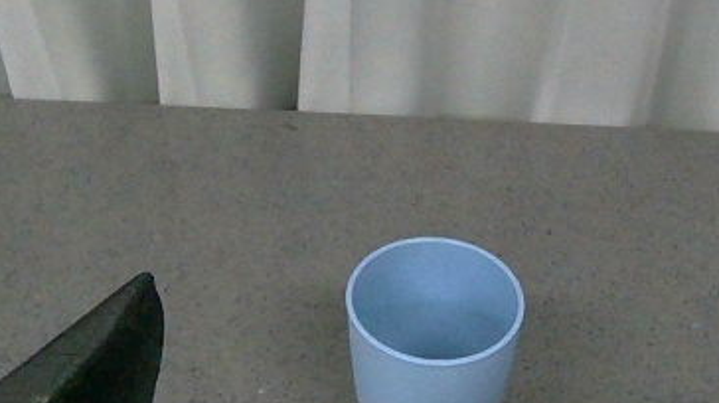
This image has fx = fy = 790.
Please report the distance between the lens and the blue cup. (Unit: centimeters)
39.2 centimeters

